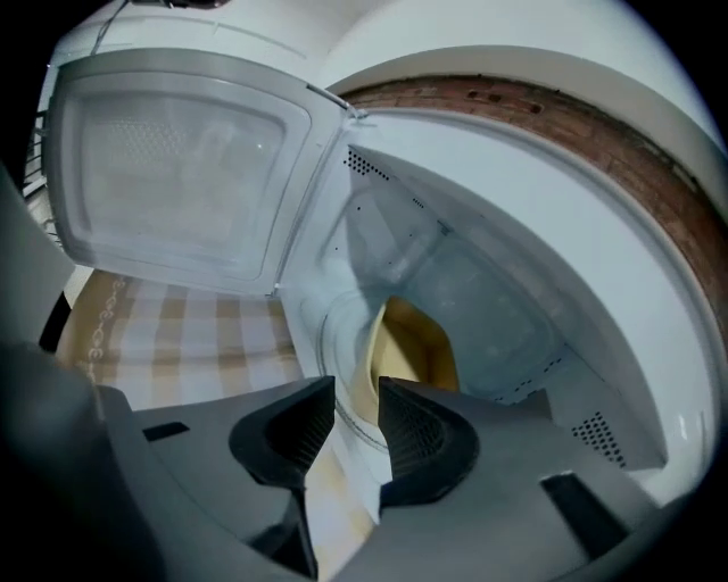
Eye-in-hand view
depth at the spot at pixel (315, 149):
12 centimetres
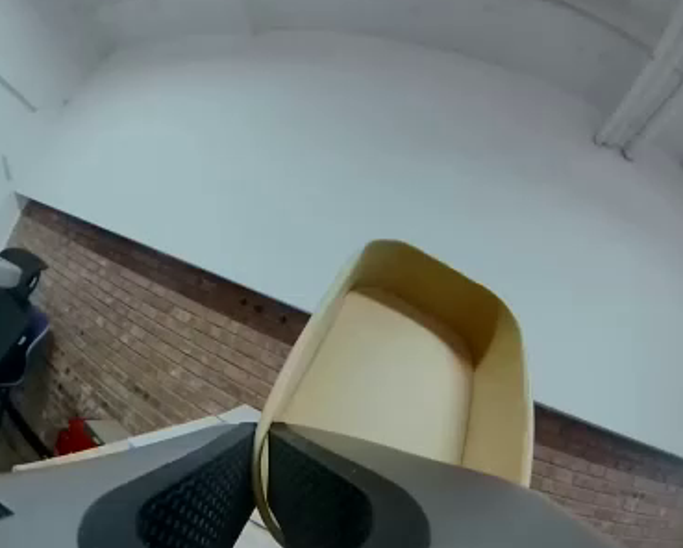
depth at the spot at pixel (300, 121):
129 centimetres
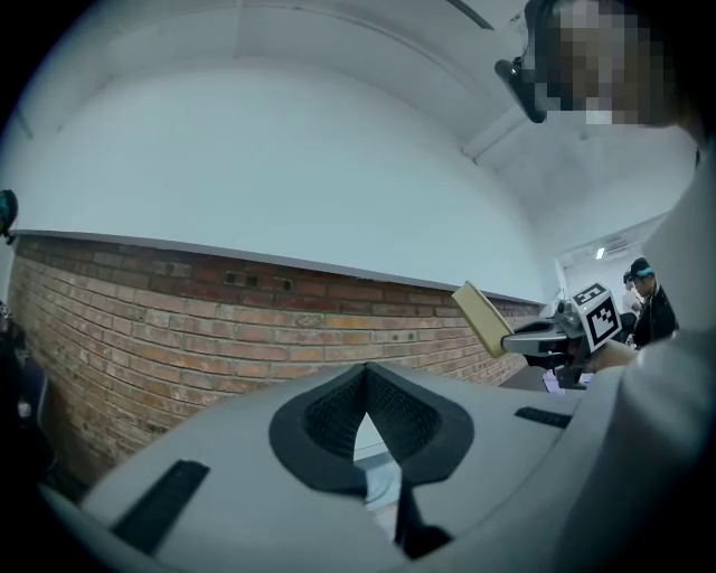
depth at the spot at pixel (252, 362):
47 centimetres
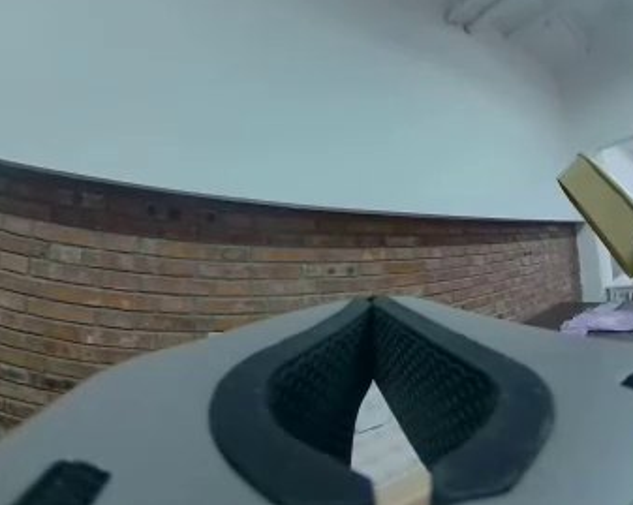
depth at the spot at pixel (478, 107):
140 centimetres
